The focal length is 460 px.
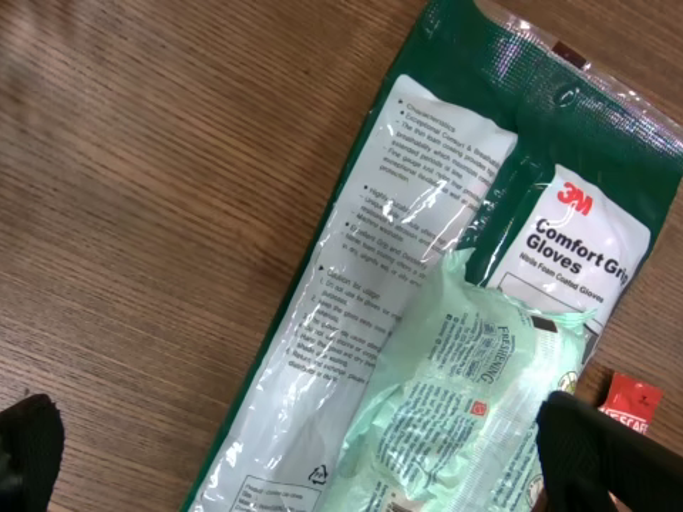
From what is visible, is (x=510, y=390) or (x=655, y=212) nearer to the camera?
(x=510, y=390)

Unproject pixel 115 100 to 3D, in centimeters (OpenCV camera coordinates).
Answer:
(-8.2, -5.7, 16.1)

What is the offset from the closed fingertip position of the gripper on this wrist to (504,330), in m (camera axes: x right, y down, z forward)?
(0.060, -0.010, 0.057)

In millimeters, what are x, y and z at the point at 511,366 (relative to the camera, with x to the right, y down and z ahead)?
(55, 36, 154)

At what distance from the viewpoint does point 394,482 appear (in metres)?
0.16

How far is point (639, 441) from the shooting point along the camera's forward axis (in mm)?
76

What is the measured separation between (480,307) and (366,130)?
75 mm

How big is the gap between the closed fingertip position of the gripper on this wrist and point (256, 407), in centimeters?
7.8

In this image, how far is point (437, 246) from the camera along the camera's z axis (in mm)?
178

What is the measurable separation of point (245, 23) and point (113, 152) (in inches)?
2.71

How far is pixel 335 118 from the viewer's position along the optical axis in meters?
0.18

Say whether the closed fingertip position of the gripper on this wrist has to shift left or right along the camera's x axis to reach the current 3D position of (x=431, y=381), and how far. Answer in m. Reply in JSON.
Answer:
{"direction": "right", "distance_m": 0.038}

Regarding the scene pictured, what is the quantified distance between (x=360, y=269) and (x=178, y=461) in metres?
0.10

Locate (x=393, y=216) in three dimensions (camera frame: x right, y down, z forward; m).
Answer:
(0.019, -0.014, 0.172)

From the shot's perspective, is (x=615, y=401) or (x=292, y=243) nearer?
(x=292, y=243)

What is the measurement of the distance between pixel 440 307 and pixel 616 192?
0.10m

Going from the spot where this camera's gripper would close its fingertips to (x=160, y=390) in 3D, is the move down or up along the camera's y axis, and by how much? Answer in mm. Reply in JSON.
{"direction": "down", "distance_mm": 19}

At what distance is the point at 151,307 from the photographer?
17.1cm

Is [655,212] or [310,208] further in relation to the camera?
[655,212]

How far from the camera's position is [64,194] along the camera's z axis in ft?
0.53

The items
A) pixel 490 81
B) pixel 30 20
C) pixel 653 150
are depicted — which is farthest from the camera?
pixel 653 150

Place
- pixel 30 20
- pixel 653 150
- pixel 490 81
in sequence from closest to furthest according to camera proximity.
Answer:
pixel 30 20, pixel 490 81, pixel 653 150

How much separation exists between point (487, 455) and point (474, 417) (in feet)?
0.05

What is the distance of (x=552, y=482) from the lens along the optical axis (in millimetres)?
92

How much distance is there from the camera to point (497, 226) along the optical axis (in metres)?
0.18

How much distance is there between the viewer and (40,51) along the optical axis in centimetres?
15.4
